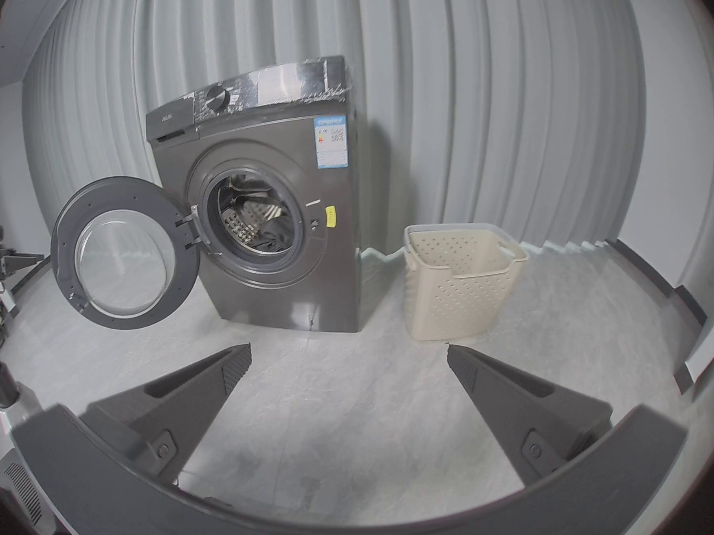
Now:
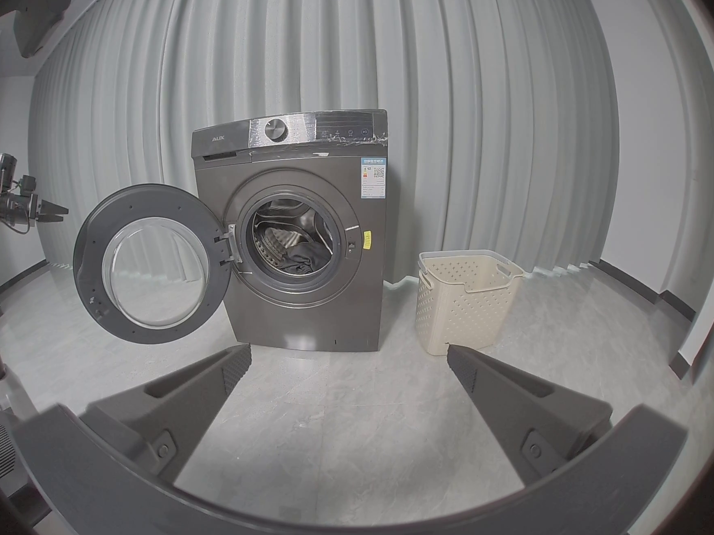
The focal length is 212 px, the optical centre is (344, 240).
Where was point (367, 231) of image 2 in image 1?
[330, 207]
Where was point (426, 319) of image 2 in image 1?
[410, 302]
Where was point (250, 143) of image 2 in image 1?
[195, 118]
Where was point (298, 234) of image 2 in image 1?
[275, 207]
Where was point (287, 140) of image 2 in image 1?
[229, 109]
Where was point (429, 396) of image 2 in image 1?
[405, 386]
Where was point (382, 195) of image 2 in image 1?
[344, 162]
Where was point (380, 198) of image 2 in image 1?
[341, 167]
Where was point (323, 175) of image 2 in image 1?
[274, 145]
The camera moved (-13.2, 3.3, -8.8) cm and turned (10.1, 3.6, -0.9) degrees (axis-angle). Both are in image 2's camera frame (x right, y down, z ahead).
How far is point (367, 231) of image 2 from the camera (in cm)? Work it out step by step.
Same point in image 1: (330, 207)
Lens distortion: small
Corrected for the turn = (330, 207) rotated by (-10.1, -3.6, 0.9) degrees = (317, 244)
Shift in x = 317 - 367 = -50 px
Pixels from centre = 317 - 344 = -27 px
Depth = (focal length × move right - pixels from centre × move ahead) / shift = (212 × (-13.2) - (-27) × (-8.8)) / (-50) = (-2798.4 - 237.6) / (-50) = -3036 / (-50) = 60.7 cm
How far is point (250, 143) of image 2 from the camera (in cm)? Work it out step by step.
Same point in image 1: (195, 118)
Lens distortion: too large to triangulate
Depth ≈ 52.4 cm
